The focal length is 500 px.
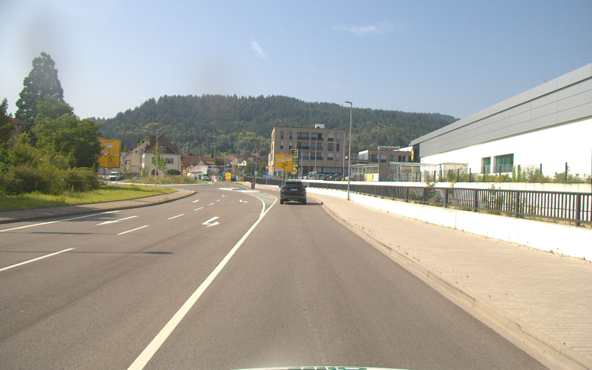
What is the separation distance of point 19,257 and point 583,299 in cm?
1005

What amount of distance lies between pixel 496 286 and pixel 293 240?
7.17 meters

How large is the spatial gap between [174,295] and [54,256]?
4.84 meters

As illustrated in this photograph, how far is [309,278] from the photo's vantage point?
8.15 m

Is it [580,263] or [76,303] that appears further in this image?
[580,263]

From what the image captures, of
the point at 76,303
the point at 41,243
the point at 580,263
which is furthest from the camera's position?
the point at 41,243

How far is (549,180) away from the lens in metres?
29.4

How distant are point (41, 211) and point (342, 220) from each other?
12875mm

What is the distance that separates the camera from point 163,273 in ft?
27.5

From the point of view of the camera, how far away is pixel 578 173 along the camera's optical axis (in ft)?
91.8

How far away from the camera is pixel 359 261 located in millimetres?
9930

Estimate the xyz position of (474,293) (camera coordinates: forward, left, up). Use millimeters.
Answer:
(6623, -2308, -1412)

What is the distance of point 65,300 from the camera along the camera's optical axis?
6.43 m

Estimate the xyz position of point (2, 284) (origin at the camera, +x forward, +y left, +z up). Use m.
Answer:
(7.53, 4.51, -1.47)

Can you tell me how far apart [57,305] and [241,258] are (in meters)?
4.55

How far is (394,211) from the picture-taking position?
2439 centimetres

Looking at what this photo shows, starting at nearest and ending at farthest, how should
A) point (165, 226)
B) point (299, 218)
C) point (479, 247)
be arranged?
point (479, 247)
point (165, 226)
point (299, 218)

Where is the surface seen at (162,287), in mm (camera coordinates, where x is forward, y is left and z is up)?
(7401, 2050, -1490)

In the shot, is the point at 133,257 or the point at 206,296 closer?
the point at 206,296

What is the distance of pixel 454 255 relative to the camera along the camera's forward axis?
33.8ft

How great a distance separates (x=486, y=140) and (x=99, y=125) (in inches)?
1482

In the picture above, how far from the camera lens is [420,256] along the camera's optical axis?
32.5 ft

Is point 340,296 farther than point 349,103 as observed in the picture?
No
